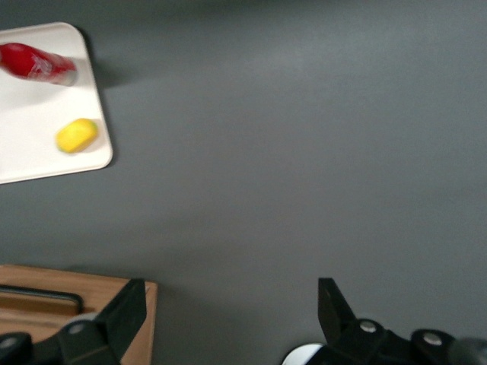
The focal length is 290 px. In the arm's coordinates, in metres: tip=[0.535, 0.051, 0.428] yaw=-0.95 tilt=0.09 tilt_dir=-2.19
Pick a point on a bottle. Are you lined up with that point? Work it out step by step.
Bottle: at (26, 62)
Where the gripper would land: (236, 163)
Gap right in the image ≈ -0.281 m
Gap up in the image ≈ 0.169 m
Image right, in the arm's axes = (cos(yaw), sin(yaw)) = (cos(-0.95), sin(-0.95)) = (0.582, -0.813)
Image up, in the arm's axes = (-sin(yaw), cos(yaw)) = (0.813, 0.582)
Move = gap right · image right + gap up · image up = -0.281 · (0.582, -0.813) + 0.169 · (0.813, 0.582) = (-0.026, 0.327) m
Goal = tip + move = (0.535, 0.051) + (-0.026, 0.327) = (0.509, 0.378) m
Length of the move = √((-0.026)² + 0.327²) = 0.328 m
Lined up (within 0.02 m)? 0.328 ≥ 0.02, so no
